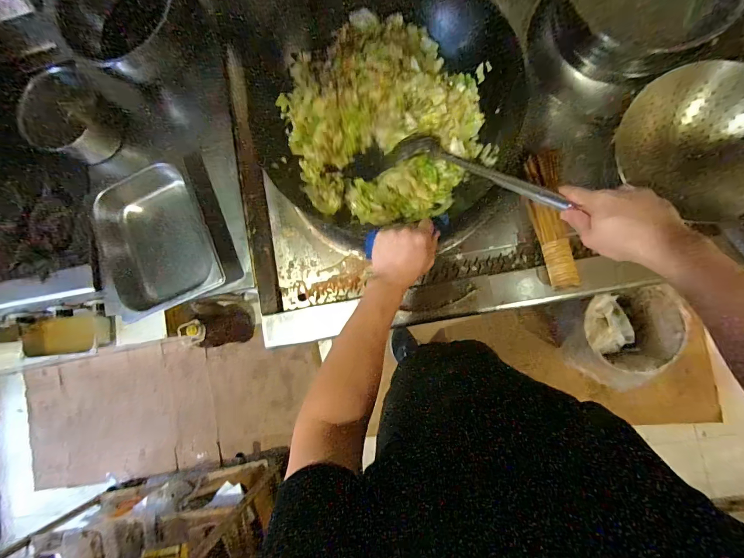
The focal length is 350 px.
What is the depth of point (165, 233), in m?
0.75
